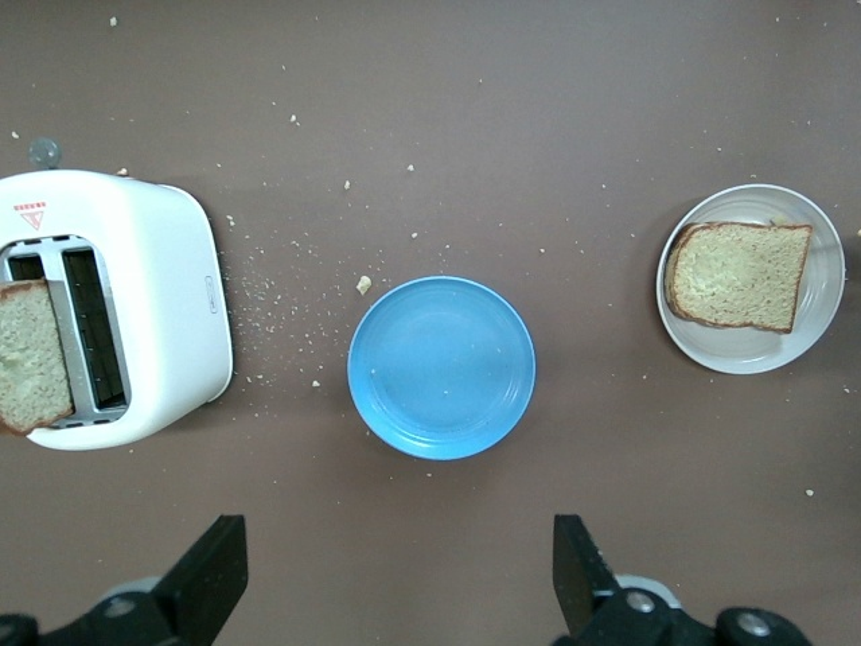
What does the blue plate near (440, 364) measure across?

Maybe 0.198 m.

